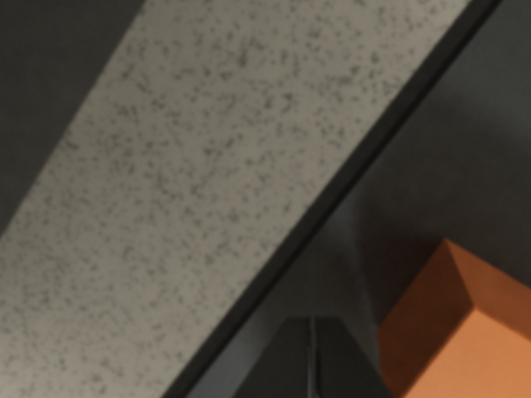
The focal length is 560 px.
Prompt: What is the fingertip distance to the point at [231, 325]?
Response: about 1.7 in

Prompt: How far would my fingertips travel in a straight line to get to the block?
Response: about 1.9 in

